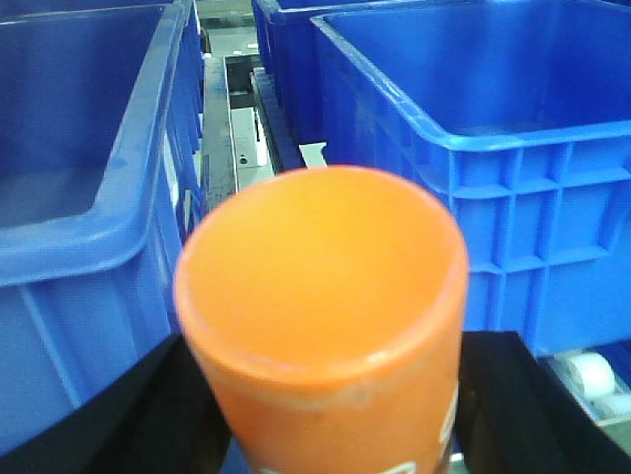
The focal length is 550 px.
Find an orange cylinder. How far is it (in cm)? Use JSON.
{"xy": [320, 291], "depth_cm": 7.9}
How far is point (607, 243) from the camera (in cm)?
31.2
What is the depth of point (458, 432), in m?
0.10
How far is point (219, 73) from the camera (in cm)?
88.9
